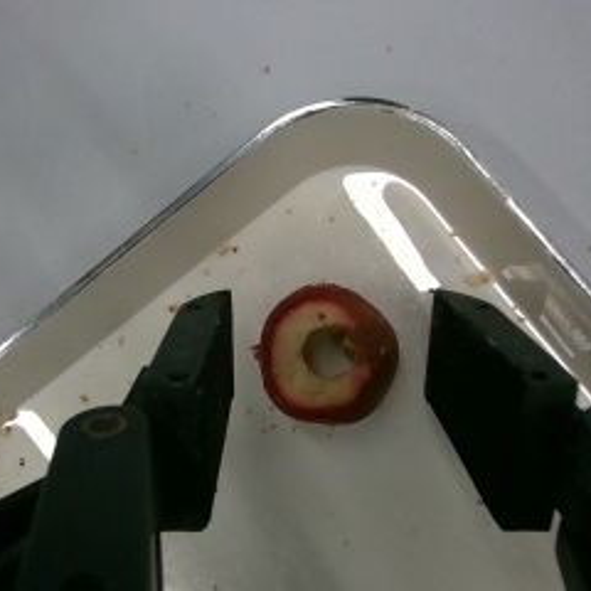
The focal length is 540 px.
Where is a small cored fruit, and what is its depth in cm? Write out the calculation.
Position in the image: (326, 355)
Endpoints: (259, 353), (397, 353)
Apparent span = 397 - 259 = 138 px
Physical span ~ 2.7 cm
Distance = focal length * physical span / apparent span = 540 * 2.7 / 138 = 10.6 cm
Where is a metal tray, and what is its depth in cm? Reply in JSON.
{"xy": [353, 203], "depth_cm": 12.5}
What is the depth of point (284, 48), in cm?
13.4
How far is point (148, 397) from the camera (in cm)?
7.0
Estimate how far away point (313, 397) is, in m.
0.105
